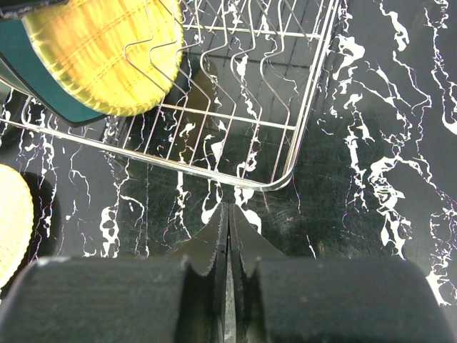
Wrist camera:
Query: Which way should the end effector shift to line up with the rack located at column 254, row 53, left or right?
Result: right
Query: Suppose you drive the end effector forward by 100 millimeters. Would you still come up short of the rack? Reply YES or NO.
Result: YES
